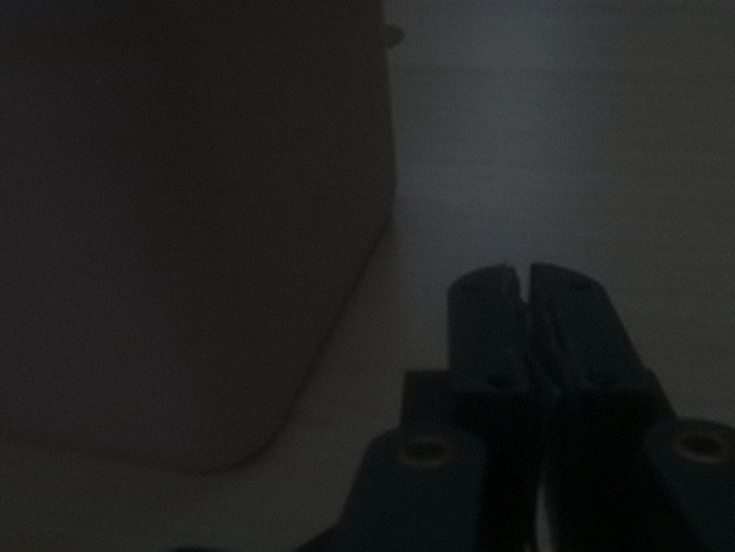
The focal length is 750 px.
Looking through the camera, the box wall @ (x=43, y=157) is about 145 mm away.
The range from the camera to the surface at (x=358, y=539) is 61 mm.
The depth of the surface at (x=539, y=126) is 336 mm.
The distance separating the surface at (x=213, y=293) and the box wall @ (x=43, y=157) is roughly 46 mm.
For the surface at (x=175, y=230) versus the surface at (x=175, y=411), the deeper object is the surface at (x=175, y=411).
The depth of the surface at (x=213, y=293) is 174 mm.
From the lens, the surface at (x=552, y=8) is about 448 mm away.
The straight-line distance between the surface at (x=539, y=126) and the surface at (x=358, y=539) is 300 mm.
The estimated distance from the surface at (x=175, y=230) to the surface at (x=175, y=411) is 51 mm.
